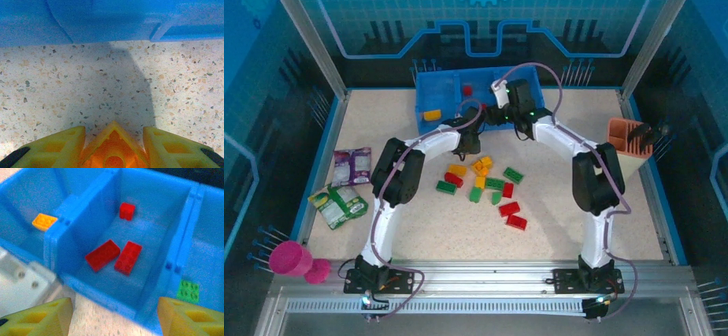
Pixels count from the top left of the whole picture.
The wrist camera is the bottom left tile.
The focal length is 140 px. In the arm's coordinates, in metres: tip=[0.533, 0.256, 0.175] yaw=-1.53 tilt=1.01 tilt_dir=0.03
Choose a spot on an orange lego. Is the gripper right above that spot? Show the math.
Orange lego: pixel (44, 221)
Going straight down, the gripper lands at: (113, 323)
Offset right in the picture ≈ -0.155 m
Offset up in the picture ≈ 0.202 m
Picture right, in the arm's axes = (cos(yaw), sin(yaw)) = (cos(-1.53), sin(-1.53)) = (0.041, -0.999)
Picture up, in the arm's axes = (-sin(yaw), cos(yaw)) = (0.999, 0.041)
Move = offset right · picture right + offset up · picture up = -0.155 · (0.041, -0.999) + 0.202 · (0.999, 0.041) = (0.195, 0.163) m
New position = tip + move = (0.533, 0.256) + (0.195, 0.163) = (0.728, 0.419) m
Length of the move = √(0.195² + 0.163²) = 0.254 m
Lined up (within 0.02 m)? 0.254 ≥ 0.02, so no
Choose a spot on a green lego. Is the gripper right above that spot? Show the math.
Green lego: pixel (188, 291)
Going straight down, the gripper lands at: (113, 323)
Offset right in the picture ≈ 0.127 m
Offset up in the picture ≈ 0.047 m
Picture right, in the arm's axes = (cos(yaw), sin(yaw)) = (cos(-1.53), sin(-1.53)) = (0.041, -0.999)
Picture up, in the arm's axes = (-sin(yaw), cos(yaw)) = (0.999, 0.041)
Move = offset right · picture right + offset up · picture up = 0.127 · (0.041, -0.999) + 0.047 · (0.999, 0.041) = (0.052, -0.125) m
New position = tip + move = (0.533, 0.256) + (0.052, -0.125) = (0.585, 0.131) m
Length of the move = √(0.052² + (-0.125)²) = 0.135 m
Lined up (within 0.02 m)? 0.135 ≥ 0.02, so no
